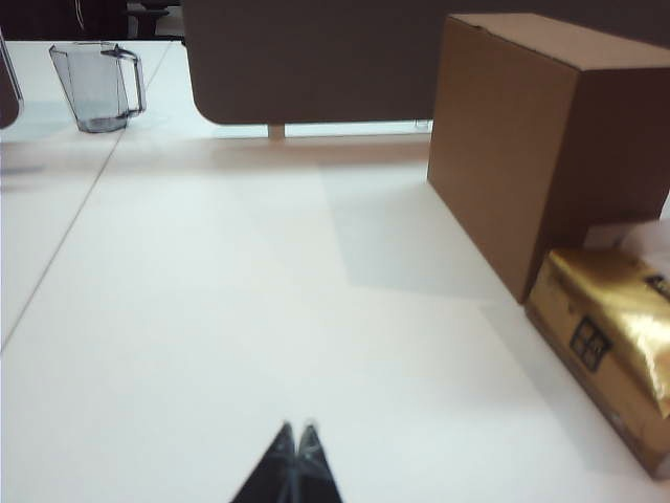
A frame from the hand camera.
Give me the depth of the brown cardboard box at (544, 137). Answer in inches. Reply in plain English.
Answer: Depth: 12.1 inches.
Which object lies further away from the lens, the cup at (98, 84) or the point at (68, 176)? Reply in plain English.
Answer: The more distant is the cup at (98, 84).
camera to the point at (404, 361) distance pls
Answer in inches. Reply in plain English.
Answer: Around 12.1 inches.
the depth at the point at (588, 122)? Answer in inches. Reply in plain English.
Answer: About 11.3 inches.
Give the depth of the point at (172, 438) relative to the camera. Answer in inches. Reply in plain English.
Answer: It's roughly 10.0 inches from the lens.
